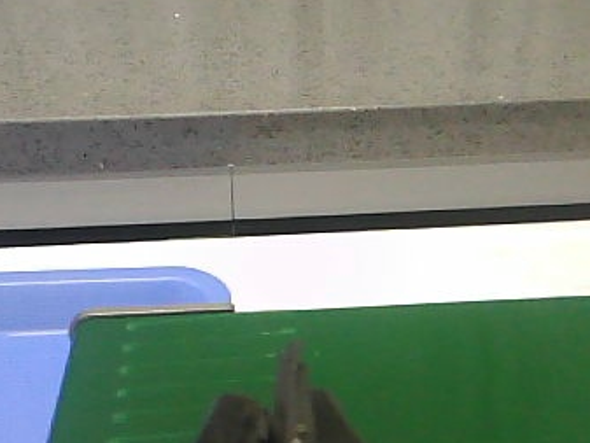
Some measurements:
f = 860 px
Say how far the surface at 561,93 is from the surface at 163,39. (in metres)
around 0.30 m
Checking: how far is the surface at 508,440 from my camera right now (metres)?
around 0.34 m
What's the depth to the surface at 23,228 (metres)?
around 0.60 m
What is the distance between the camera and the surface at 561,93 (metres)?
around 0.58 m
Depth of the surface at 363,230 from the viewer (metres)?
around 0.61 m
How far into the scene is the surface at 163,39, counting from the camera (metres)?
around 0.67 m
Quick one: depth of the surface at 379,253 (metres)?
around 0.58 m
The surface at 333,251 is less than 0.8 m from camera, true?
yep
